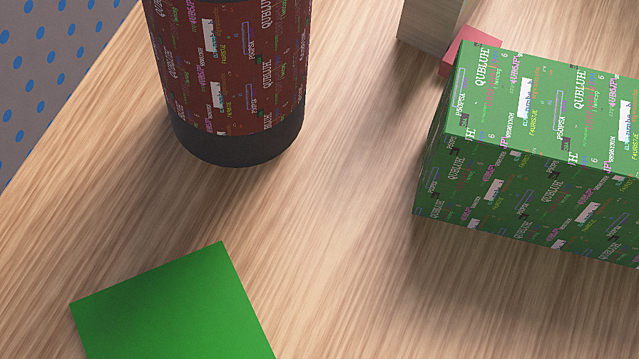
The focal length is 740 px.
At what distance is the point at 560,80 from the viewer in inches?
15.21

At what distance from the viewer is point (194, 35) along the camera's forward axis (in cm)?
34.8

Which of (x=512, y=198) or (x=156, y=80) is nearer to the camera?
(x=512, y=198)

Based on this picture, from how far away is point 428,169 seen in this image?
40.8 centimetres

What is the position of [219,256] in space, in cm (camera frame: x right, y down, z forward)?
(-5.8, 4.5, 43.0)

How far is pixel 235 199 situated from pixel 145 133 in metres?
0.075

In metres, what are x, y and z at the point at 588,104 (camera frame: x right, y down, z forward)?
(0.138, -0.039, 0.380)

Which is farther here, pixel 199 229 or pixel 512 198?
pixel 199 229

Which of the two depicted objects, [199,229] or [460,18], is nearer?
[199,229]

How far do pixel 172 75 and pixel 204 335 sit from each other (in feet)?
0.470

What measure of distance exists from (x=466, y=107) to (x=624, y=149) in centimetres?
8.1

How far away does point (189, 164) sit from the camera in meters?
0.462

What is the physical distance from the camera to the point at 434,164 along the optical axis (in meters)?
0.396

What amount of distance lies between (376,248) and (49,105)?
48.2cm

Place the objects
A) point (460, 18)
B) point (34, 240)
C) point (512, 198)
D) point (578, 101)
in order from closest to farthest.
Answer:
point (578, 101), point (512, 198), point (34, 240), point (460, 18)

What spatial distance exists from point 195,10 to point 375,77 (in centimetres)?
19.3

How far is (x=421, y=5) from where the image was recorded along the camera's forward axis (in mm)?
476

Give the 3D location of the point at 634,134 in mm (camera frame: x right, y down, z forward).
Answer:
(159, -23, 373)

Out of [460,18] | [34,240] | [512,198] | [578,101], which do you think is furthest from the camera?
[460,18]

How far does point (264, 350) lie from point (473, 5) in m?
0.277

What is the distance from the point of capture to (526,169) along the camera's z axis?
1.242 feet

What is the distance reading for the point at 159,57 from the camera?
391 mm

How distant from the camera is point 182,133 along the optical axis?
45.1 centimetres
